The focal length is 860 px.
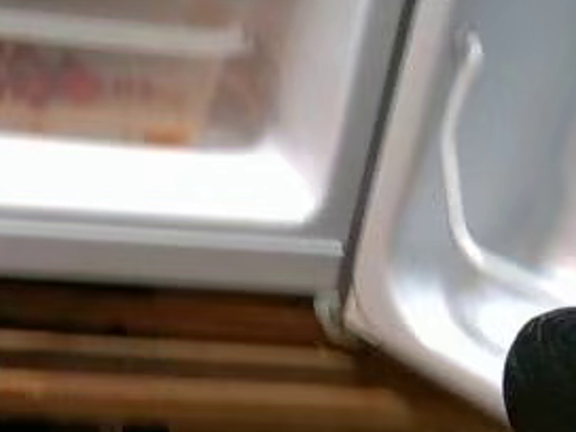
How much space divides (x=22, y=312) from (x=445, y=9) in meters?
0.231

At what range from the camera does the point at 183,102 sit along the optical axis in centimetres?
42.9

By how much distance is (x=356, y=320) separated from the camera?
0.332 meters

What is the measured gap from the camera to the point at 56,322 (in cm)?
37.0

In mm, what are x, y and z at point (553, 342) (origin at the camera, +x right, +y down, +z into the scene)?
(29, 14, 97)

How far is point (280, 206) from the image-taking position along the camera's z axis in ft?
1.275

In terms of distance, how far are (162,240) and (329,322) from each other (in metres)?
0.081

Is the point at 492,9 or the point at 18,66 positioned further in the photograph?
the point at 18,66

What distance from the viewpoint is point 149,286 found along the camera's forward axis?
0.381m

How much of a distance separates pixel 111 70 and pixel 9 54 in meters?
0.049

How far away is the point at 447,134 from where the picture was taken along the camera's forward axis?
0.232 meters

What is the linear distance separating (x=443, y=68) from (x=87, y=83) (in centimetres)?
23.6

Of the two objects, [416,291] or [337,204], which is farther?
[337,204]

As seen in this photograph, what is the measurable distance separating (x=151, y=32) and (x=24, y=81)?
67 mm

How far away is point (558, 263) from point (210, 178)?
18.7 centimetres

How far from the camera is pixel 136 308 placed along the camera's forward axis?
378mm

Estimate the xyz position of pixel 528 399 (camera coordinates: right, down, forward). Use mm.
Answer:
(27, 21, 101)

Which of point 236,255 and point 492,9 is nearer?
point 492,9

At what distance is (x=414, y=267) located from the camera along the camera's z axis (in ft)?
0.820

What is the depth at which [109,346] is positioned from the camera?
0.340m

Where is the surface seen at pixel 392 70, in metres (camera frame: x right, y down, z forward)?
(0.039, -0.056, 0.347)
